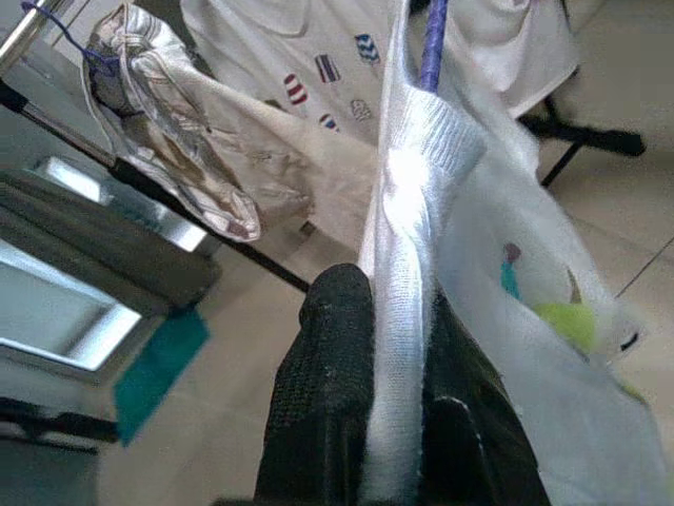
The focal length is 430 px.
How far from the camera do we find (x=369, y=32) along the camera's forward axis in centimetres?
61.9

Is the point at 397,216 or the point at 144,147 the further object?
the point at 144,147

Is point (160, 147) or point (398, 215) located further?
point (160, 147)

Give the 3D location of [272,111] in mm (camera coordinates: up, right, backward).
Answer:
(167, -75, -479)

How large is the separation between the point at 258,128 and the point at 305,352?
47.1 centimetres

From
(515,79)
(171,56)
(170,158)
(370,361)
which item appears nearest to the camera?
(370,361)

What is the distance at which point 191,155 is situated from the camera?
22.46 inches

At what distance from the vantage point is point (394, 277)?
6.6cm

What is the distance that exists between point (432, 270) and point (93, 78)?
24.77 inches

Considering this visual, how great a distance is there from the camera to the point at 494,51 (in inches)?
31.01

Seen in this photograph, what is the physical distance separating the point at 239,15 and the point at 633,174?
2.757 ft

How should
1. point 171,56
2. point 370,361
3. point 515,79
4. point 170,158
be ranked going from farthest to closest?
point 515,79 > point 170,158 > point 171,56 > point 370,361

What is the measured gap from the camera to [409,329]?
6.2 cm

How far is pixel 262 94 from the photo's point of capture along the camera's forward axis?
72.5 centimetres

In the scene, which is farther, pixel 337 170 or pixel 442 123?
pixel 337 170

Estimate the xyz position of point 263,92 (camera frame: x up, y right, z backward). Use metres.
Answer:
(0.283, -0.126, -0.718)

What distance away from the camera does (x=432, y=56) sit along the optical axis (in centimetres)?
9.5

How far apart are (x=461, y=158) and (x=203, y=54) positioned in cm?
72.4

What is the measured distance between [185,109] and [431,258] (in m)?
0.52

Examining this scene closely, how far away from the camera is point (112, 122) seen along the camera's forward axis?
579 millimetres

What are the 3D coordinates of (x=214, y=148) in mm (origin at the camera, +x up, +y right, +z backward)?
(148, -167, -570)

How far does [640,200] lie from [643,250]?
4.38 inches

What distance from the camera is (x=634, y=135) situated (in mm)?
894
